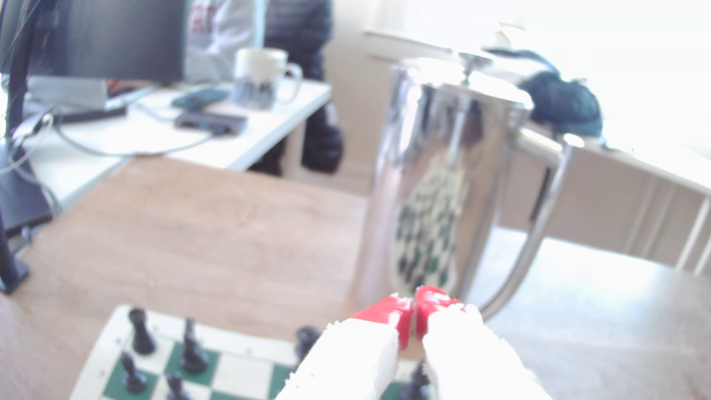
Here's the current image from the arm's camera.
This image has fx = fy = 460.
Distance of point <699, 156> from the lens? It's roughly 172.0 centimeters from the lens.
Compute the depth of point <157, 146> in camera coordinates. It's 61.8 centimeters away.
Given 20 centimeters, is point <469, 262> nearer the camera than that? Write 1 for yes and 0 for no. 0
